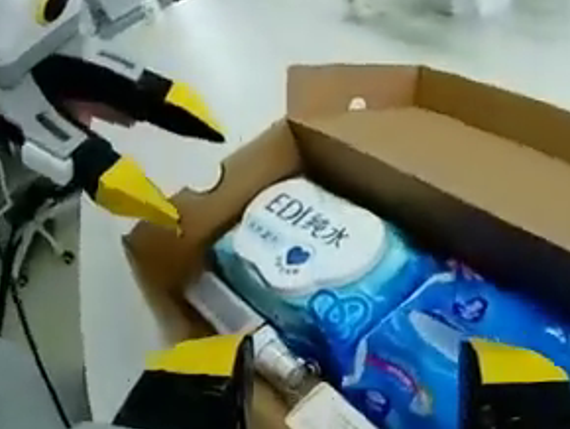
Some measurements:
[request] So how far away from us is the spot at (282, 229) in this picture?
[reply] Roughly 26 centimetres.
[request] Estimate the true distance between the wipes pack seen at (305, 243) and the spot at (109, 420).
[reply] Roughly 21 centimetres.
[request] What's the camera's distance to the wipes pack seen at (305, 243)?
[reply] Roughly 25 centimetres.
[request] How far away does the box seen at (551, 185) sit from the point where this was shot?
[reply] Roughly 22 centimetres.
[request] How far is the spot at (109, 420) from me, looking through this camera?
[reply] Roughly 27 centimetres.
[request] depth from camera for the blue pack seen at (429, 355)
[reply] Roughly 18 centimetres.
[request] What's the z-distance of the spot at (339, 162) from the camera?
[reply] Roughly 28 centimetres.
